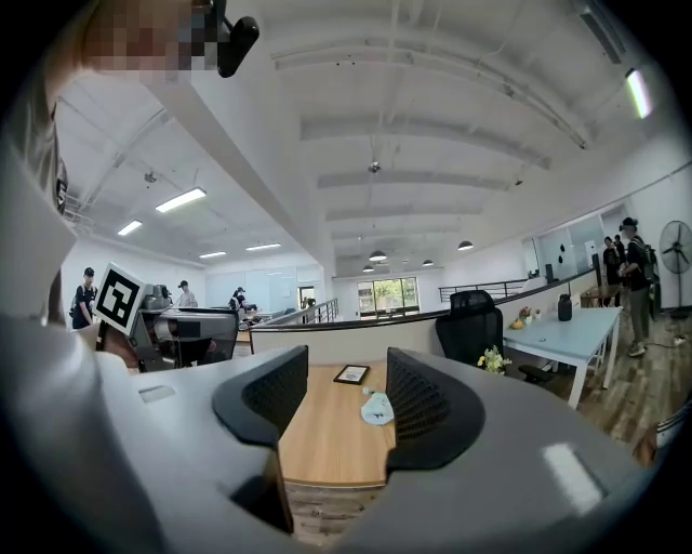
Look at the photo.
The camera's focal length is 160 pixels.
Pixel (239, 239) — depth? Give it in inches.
Somewhere near 216.9 inches.

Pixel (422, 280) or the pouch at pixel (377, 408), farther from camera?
It would be pixel (422, 280).

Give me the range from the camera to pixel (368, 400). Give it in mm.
581 millimetres.

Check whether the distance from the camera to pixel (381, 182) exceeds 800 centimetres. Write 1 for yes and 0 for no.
0

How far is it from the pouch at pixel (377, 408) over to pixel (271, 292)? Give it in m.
About 5.693 metres, straight-line.

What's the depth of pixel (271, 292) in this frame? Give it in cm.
The camera is 551.0 centimetres from pixel (271, 292).

